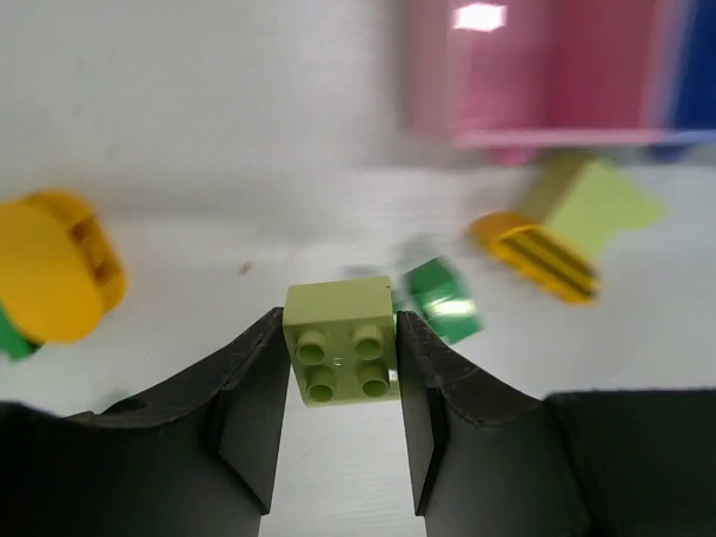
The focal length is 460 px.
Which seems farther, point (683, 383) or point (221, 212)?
point (683, 383)

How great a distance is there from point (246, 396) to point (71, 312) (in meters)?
0.14

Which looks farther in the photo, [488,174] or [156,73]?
[488,174]

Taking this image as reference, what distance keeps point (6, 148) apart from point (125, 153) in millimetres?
49

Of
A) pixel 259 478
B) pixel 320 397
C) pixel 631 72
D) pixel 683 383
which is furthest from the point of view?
pixel 683 383

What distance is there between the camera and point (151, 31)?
0.19 metres

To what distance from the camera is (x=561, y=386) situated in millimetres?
275

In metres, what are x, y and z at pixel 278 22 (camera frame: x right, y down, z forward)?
(-0.034, -0.106, 0.198)

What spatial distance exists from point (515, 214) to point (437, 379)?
0.16 meters

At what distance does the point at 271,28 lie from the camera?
19.8 centimetres

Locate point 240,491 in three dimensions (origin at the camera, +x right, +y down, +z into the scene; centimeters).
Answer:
(-2.2, 4.2, 8.6)

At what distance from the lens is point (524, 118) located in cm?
21.9

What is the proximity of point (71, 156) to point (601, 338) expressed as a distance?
29.3 cm

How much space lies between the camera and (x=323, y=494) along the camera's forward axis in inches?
10.90

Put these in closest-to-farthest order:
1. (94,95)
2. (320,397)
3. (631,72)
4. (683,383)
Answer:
(320,397)
(631,72)
(94,95)
(683,383)

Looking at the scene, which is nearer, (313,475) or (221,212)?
(221,212)

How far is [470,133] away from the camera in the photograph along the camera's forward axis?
0.485 ft

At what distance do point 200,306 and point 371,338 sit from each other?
0.434ft

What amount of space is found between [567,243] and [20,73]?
248mm

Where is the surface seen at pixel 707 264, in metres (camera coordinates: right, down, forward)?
(0.202, -0.002, 0.262)

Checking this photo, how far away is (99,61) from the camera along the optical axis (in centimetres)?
19.3

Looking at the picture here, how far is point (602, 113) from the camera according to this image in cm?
18.3

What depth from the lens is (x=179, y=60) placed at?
0.647 feet
